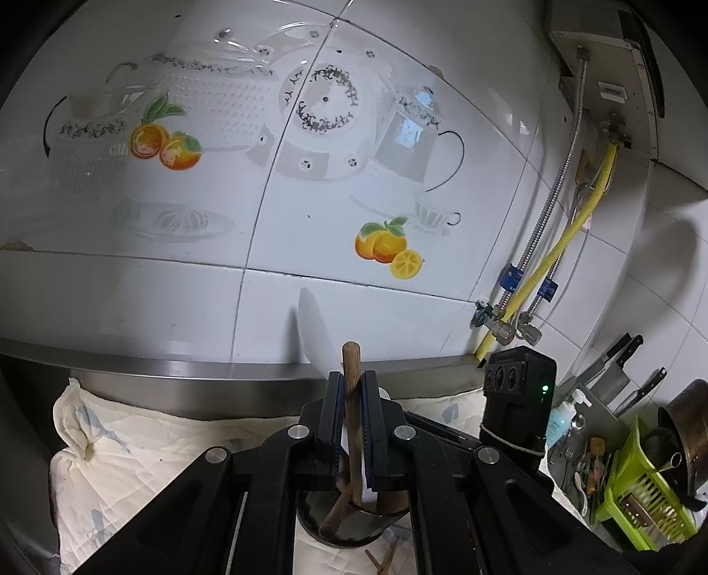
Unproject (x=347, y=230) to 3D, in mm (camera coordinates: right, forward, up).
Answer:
(-7, 257, 74)

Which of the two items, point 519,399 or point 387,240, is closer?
point 519,399

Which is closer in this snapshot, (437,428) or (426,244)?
(437,428)

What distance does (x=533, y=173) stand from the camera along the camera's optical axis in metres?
0.331

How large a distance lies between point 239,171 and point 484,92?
297 mm

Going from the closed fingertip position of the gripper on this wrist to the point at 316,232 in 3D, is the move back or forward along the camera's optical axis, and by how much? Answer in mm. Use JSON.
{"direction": "forward", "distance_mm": 113}

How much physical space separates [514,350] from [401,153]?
0.676 feet

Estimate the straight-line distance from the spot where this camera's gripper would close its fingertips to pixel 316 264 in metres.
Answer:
0.156

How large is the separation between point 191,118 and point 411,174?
21.3 cm

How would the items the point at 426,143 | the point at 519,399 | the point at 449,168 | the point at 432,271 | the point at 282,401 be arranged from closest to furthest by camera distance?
the point at 519,399 < the point at 426,143 < the point at 449,168 < the point at 282,401 < the point at 432,271

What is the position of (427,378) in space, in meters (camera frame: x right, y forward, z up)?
(0.119, 0.424, -0.117)

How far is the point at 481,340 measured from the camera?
1.655 feet

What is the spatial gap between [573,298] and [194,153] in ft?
2.354

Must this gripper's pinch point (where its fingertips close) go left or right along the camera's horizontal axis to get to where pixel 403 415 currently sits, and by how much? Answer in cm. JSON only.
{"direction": "right", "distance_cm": 1.8}

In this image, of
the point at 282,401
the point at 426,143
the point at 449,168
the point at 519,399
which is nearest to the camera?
the point at 519,399

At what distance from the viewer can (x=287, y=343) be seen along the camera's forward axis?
0.295 m

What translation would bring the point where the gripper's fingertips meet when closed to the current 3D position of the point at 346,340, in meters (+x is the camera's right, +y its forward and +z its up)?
(-0.010, 0.202, -0.006)

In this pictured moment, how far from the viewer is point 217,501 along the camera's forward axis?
0.047 metres

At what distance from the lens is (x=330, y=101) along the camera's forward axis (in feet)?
0.593

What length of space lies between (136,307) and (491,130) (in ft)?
1.456

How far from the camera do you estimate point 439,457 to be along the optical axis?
6.4 centimetres

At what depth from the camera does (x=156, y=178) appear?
0.499 feet

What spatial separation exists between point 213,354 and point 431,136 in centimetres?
32.4

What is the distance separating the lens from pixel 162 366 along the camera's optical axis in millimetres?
222

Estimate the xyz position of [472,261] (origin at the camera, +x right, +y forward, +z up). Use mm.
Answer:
(171, 366, 67)

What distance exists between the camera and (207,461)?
0.190ft

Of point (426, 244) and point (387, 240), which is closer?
point (387, 240)
